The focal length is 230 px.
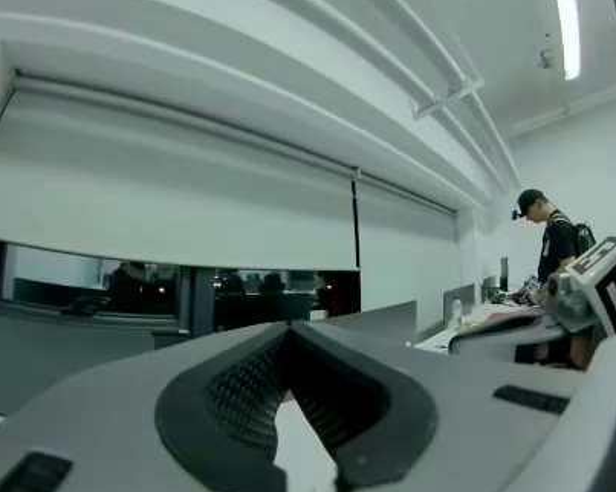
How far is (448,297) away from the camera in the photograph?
1.41 m

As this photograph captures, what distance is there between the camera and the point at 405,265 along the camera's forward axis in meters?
1.65

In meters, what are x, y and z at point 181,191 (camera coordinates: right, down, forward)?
(-0.474, -0.195, 0.767)

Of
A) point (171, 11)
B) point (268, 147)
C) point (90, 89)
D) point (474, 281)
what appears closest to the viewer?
point (171, 11)

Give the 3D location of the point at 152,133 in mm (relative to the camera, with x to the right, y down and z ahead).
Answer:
(-595, -418, 697)

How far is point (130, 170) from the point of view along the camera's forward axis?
2.139 feet

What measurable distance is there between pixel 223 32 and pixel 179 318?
1.10 m

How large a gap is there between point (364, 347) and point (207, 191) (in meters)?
0.89

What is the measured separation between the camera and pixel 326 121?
0.99 meters

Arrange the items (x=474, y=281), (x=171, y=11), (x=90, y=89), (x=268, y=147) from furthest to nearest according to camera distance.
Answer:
(x=474, y=281)
(x=268, y=147)
(x=90, y=89)
(x=171, y=11)

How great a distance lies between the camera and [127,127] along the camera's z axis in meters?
0.64

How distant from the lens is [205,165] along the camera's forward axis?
82.9 cm

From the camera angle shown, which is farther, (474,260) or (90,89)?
(474,260)

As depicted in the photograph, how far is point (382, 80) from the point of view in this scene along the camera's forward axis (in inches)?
46.32

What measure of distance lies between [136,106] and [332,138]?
0.87m

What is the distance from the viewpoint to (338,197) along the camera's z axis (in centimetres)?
128.4

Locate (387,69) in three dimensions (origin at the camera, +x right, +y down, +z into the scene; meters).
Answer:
(0.371, -0.767, 0.822)

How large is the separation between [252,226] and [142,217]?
16.95 inches

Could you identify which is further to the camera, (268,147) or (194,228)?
(268,147)

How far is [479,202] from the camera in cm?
262.8

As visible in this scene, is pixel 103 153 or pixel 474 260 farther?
pixel 474 260

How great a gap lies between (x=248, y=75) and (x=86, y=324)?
1153 mm

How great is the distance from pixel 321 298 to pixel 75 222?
3.607ft
